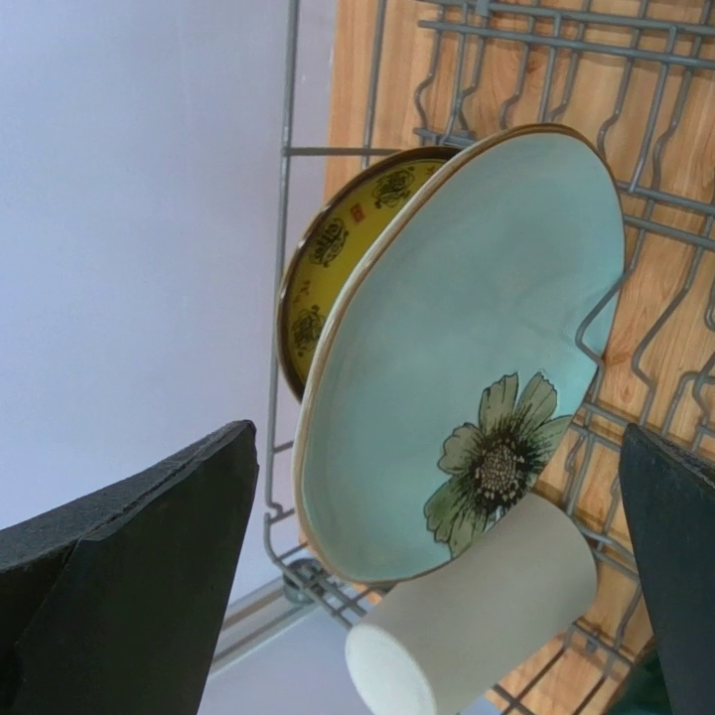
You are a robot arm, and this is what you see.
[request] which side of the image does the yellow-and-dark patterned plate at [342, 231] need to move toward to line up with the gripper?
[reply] right
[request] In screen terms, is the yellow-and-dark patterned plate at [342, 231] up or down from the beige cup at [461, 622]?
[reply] up
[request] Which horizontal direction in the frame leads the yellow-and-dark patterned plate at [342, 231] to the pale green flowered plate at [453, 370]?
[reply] right
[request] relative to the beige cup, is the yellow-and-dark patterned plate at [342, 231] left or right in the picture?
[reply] left
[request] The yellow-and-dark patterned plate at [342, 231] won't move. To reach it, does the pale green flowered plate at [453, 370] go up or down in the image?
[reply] up
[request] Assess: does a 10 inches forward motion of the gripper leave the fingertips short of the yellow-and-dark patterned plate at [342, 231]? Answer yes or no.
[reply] no
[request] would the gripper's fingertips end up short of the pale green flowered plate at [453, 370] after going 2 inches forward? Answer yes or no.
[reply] yes
